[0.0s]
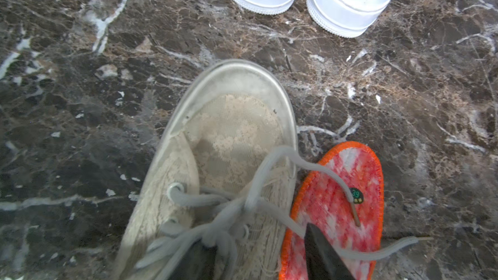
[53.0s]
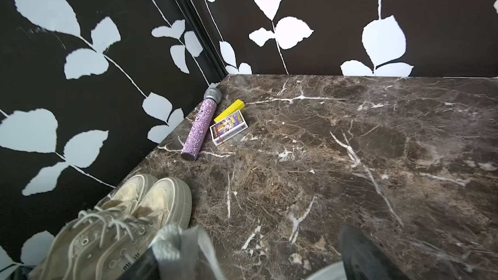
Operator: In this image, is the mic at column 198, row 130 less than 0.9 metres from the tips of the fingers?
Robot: yes
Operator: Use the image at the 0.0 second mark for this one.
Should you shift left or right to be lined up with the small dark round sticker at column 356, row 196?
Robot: right
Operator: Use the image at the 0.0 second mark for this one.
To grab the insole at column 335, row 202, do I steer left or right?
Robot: right
